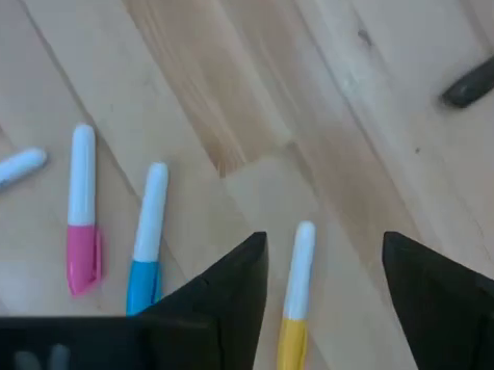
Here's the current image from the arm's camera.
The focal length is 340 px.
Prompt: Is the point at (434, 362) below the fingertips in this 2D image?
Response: yes

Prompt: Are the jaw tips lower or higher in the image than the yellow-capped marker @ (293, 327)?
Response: higher

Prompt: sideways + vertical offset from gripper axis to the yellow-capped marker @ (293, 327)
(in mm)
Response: left: 10 mm and down: 79 mm

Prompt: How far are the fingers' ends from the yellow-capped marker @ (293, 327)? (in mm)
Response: 92 mm

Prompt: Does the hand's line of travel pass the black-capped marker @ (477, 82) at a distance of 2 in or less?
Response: no

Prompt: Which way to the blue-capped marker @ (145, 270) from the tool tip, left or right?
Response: left

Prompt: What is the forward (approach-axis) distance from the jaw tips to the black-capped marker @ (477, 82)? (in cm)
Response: 7.7 cm

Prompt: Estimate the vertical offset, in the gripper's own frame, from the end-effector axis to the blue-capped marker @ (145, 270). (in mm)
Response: down: 45 mm

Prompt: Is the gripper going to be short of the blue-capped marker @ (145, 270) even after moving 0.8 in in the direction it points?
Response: yes

